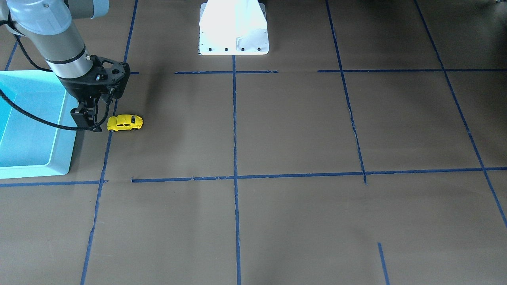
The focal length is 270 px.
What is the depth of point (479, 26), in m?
1.15
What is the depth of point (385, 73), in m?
1.02
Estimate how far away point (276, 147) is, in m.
0.88
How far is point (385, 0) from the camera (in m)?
1.19
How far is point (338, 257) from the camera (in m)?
0.75
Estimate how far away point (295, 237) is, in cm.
77.2
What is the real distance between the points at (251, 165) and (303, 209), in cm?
20.3
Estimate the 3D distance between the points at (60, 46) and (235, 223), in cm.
57.3
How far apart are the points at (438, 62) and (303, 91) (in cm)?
56.7
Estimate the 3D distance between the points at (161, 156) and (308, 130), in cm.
48.4
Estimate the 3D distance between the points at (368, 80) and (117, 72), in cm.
83.7
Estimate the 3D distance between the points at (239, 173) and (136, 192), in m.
0.31
